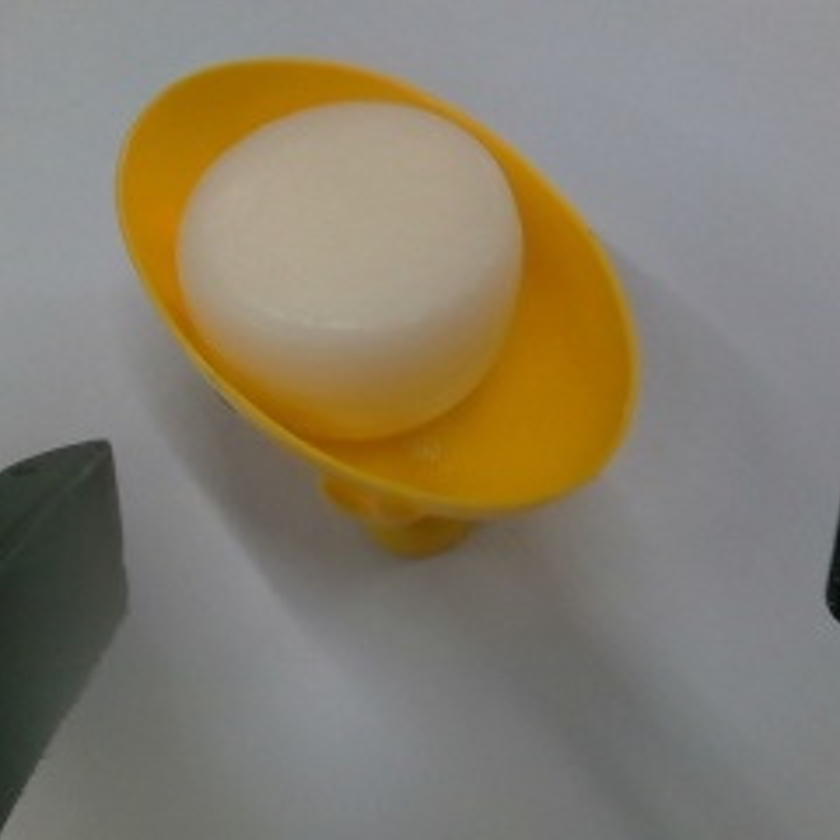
If I'm looking through this camera, how far away is the white ball (inches)?
It's about 5 inches away.

